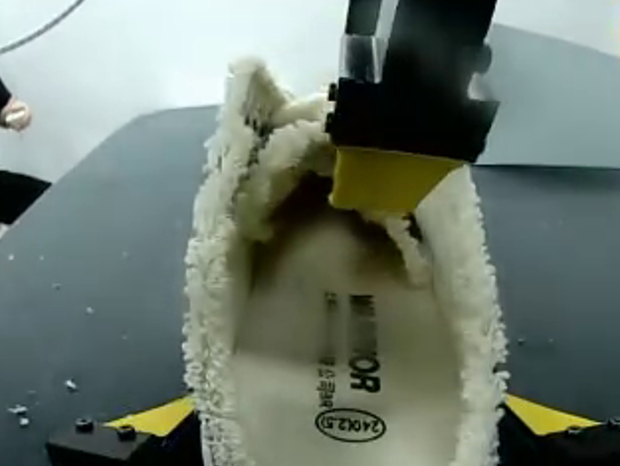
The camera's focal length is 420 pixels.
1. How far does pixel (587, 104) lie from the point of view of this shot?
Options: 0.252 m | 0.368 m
0.368 m
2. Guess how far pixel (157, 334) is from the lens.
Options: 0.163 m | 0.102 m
0.163 m
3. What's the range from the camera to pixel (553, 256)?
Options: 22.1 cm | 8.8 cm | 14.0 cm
22.1 cm
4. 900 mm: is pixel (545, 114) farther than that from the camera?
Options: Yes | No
No
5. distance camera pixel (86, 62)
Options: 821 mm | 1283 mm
1283 mm
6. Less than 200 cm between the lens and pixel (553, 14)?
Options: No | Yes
Yes
